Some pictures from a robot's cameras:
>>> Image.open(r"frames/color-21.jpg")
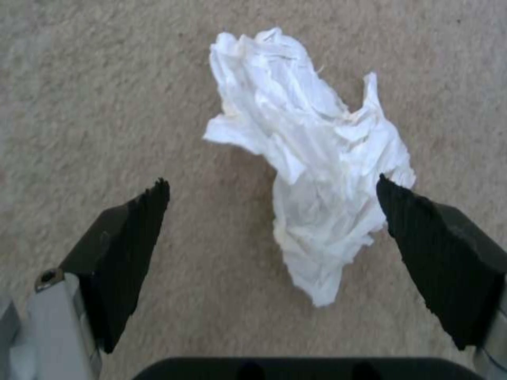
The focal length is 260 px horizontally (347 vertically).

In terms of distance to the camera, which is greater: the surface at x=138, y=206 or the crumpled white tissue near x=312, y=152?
The crumpled white tissue near x=312, y=152.
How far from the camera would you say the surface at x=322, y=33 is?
15.2 centimeters.
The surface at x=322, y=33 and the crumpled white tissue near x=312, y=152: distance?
6.9 centimeters.
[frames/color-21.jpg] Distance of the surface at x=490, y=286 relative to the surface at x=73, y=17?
19.9 centimeters.
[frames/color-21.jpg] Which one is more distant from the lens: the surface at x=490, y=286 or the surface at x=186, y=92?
The surface at x=186, y=92.
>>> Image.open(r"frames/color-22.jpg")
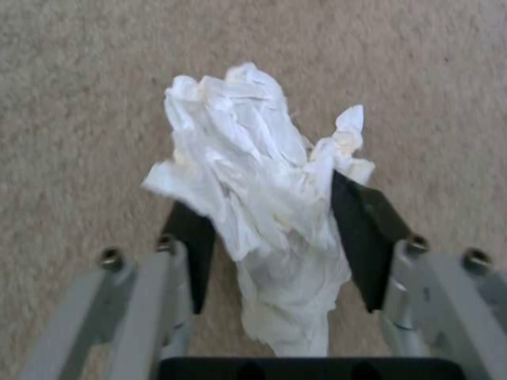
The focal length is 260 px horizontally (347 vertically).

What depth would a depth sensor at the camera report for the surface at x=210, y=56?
13.9 centimeters.
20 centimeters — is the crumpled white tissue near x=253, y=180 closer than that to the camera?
Yep.
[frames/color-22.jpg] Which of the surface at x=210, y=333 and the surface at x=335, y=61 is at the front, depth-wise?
The surface at x=210, y=333.
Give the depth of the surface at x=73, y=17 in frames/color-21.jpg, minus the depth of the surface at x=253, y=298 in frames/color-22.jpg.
2.7 centimeters.
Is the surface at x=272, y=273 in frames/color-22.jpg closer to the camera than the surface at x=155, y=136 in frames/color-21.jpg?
Yep.
